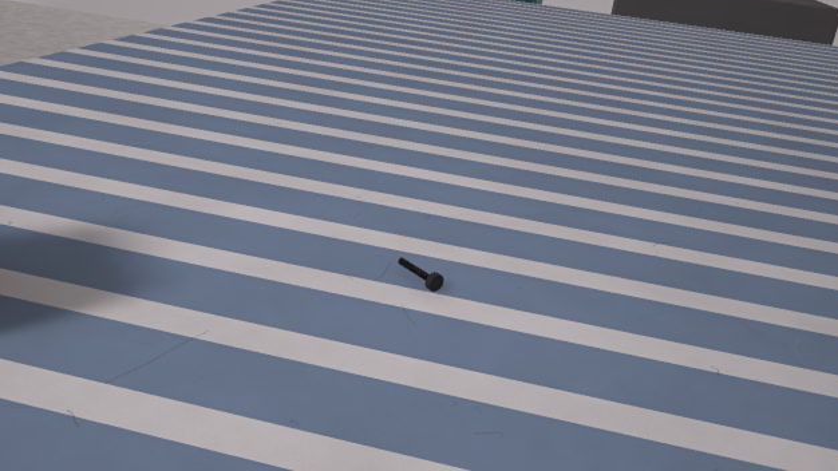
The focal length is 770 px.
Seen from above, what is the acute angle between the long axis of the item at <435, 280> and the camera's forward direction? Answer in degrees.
Approx. 43°.
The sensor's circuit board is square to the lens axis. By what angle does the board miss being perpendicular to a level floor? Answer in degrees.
Approx. 24°.
